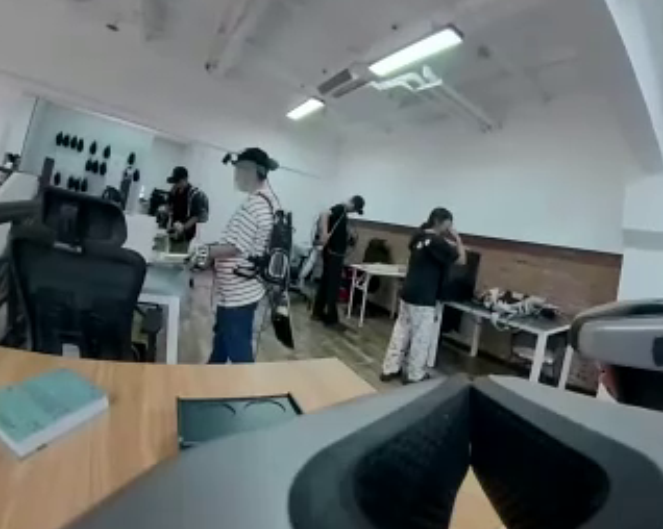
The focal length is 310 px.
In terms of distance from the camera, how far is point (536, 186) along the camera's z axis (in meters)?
2.732

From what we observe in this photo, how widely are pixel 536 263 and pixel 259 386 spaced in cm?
292.3

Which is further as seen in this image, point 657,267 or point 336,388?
point 657,267

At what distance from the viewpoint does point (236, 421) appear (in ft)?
2.045

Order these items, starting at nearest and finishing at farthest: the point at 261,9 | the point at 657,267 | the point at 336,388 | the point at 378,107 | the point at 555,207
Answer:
the point at 336,388 → the point at 657,267 → the point at 555,207 → the point at 261,9 → the point at 378,107

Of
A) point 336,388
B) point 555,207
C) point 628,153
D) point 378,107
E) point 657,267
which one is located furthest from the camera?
point 378,107

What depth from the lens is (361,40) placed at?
3210mm

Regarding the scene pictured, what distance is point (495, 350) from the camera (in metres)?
3.187

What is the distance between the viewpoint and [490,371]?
9.657 ft

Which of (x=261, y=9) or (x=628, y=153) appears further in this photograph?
(x=261, y=9)

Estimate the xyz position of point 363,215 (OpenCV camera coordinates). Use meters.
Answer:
(0.522, -0.827, 5.384)

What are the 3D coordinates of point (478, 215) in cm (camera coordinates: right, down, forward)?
(168.7, -56.8, 338.1)

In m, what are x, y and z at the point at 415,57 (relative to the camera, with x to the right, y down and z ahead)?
(0.621, -1.831, 2.377)

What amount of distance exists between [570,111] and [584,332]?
3549 millimetres

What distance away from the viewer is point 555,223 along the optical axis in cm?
254.8

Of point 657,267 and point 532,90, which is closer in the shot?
point 657,267

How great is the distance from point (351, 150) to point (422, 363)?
440.3 cm

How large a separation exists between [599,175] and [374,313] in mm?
3466

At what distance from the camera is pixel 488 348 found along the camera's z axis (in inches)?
128.53

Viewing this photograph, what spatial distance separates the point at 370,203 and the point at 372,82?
2424 mm

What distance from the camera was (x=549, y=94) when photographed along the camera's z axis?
258.2 cm

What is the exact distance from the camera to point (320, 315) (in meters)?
4.144

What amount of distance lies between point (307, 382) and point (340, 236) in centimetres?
319.4
